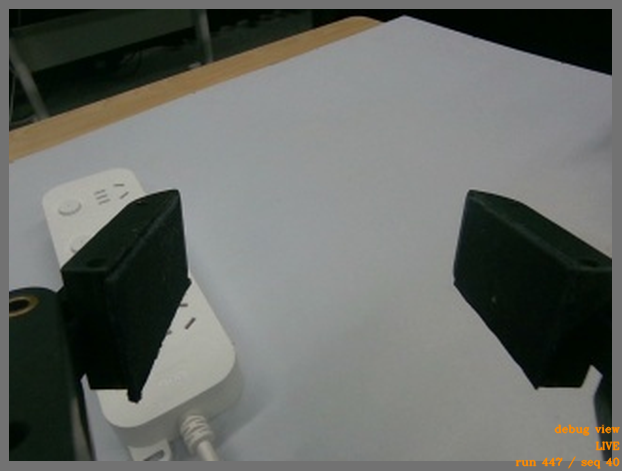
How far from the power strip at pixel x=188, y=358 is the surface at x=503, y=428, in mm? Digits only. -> 167
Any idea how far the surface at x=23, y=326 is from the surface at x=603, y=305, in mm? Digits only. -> 98
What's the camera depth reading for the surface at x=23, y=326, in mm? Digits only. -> 63
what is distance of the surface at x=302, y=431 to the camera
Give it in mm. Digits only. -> 212
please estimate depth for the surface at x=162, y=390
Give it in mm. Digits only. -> 193
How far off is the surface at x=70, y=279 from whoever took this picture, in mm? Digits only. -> 69
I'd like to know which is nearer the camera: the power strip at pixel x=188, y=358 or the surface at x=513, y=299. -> surface at x=513, y=299
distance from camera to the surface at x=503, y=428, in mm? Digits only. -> 216
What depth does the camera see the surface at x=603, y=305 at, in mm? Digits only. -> 74
